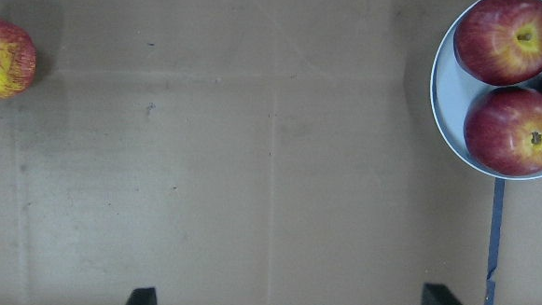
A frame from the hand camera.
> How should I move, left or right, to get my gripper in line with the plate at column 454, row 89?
Right!
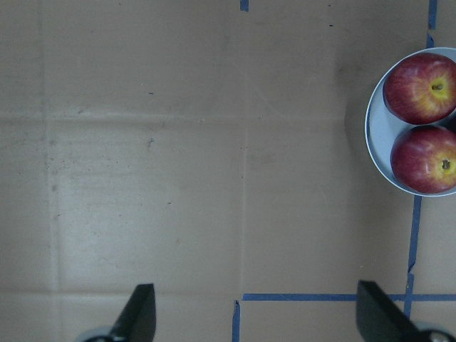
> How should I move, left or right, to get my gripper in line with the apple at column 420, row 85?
Right!
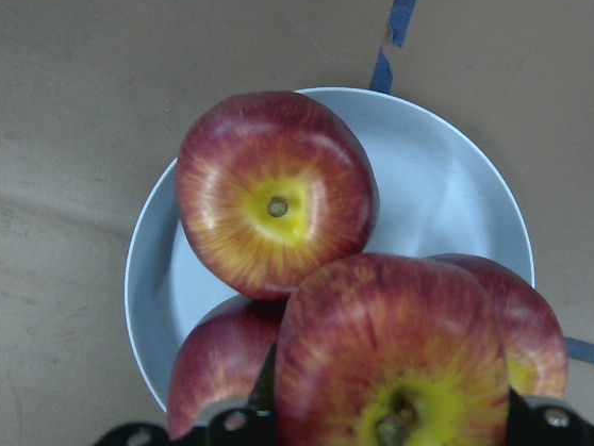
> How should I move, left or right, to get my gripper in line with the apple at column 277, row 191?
Left!
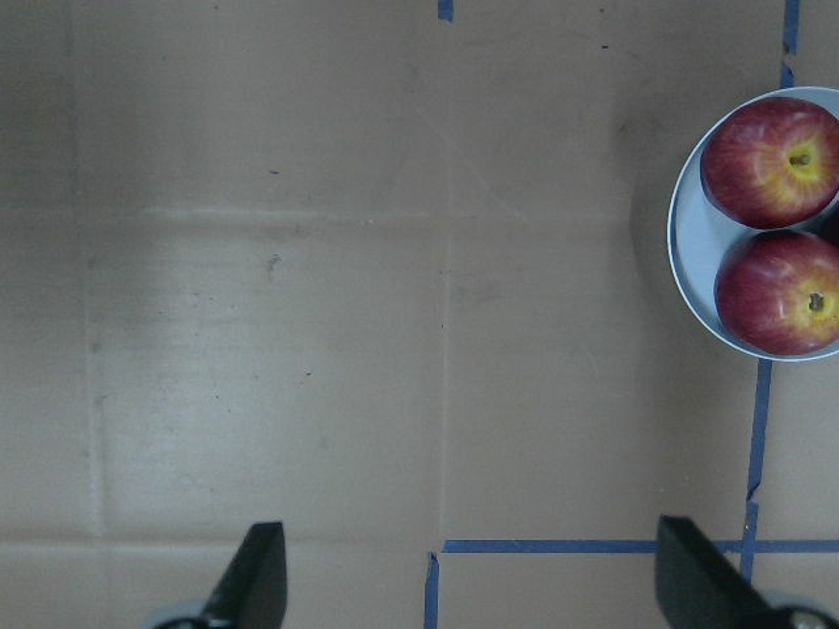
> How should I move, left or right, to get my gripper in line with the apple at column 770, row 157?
Right!
